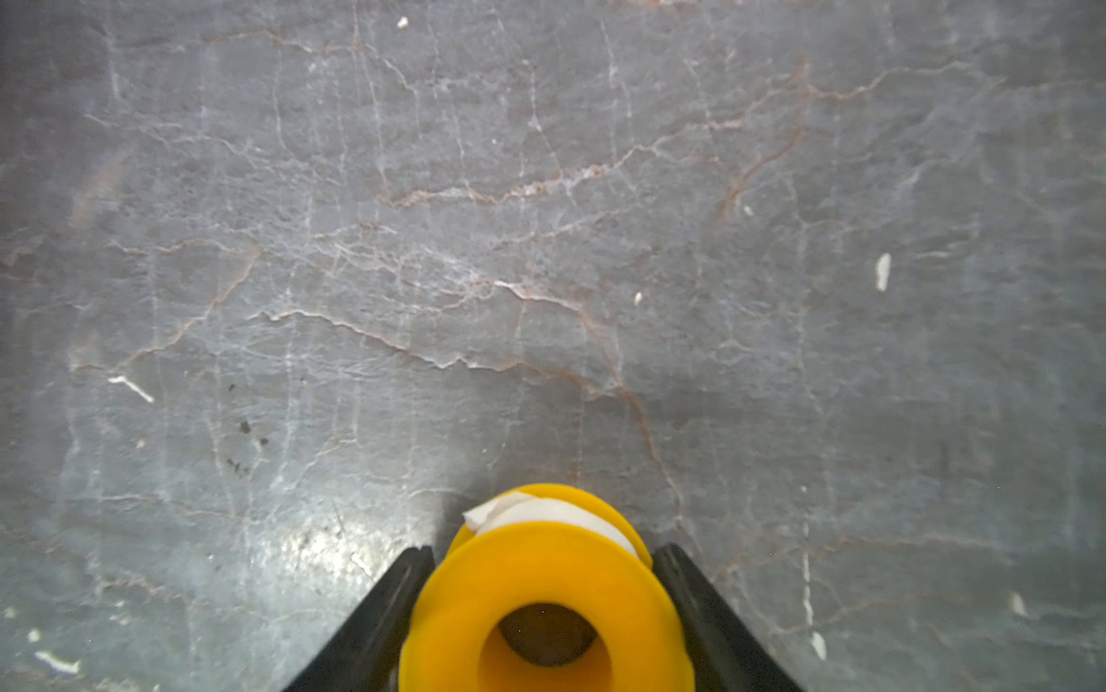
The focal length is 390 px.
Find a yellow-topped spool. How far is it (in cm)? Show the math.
Position in the image: (508, 568)
Edges: (423, 588), (662, 588)
Apparent size = 662 − 423 = 239 px
Real size ≈ 4.7 cm
Depth = focal length × real size / apparent size = 390 × 4.7 / 239 = 7.7 cm
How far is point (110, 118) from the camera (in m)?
0.113
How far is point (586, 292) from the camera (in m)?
0.104
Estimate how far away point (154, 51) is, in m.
0.113
